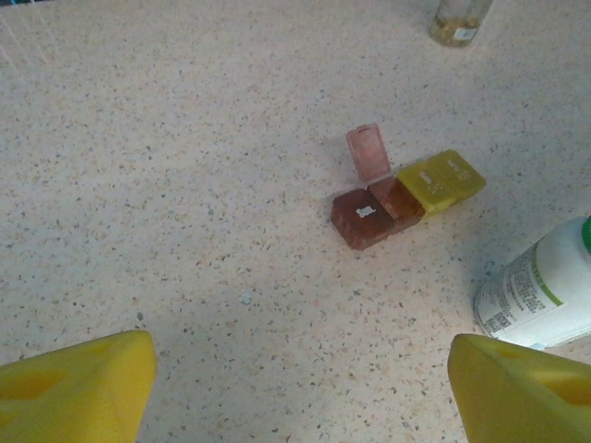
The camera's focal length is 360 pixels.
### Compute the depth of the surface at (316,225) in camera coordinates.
About 26.3cm.

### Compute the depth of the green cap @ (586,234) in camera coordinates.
About 16.2cm.

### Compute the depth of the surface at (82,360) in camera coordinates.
About 7.3cm.

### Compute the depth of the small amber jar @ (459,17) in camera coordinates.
About 38.3cm.

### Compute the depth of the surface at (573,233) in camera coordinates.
About 16.7cm.

